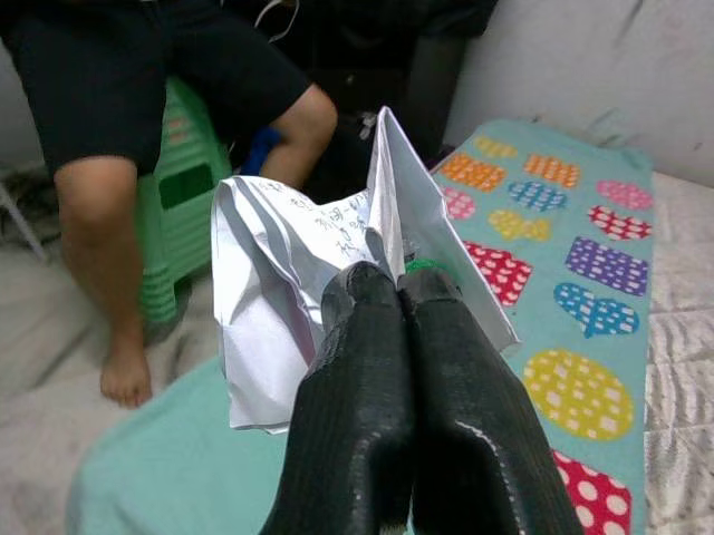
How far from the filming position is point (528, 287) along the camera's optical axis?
2.323 feet

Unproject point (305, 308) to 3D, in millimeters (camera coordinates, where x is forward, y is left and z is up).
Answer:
(124, 14, -12)

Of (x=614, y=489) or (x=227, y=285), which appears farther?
(x=614, y=489)

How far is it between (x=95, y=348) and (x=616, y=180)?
1.271m

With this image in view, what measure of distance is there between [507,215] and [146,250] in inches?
28.92

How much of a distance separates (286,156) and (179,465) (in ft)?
2.491

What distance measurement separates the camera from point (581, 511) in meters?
0.437

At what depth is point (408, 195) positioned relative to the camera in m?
0.132

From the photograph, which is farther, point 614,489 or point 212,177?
point 212,177

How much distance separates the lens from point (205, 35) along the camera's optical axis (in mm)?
865

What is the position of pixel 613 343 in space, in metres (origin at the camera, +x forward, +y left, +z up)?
(0.633, -0.362, -0.111)

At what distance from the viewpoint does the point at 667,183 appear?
45.23 inches

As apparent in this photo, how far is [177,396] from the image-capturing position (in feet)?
1.554

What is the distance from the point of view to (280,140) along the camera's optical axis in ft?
3.409

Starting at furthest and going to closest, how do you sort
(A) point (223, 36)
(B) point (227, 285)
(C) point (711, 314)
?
(A) point (223, 36)
(C) point (711, 314)
(B) point (227, 285)

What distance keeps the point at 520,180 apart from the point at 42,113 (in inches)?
35.96

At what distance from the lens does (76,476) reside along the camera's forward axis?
1.330 ft

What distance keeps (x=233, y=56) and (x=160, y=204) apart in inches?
13.13

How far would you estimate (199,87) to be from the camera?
0.917 metres

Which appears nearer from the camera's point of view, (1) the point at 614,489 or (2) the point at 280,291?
(2) the point at 280,291

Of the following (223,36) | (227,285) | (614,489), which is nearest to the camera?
(227,285)

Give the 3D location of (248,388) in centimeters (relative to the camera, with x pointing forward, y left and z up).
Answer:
(11.6, 2.7, -3.2)

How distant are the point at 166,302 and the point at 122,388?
21.6 centimetres
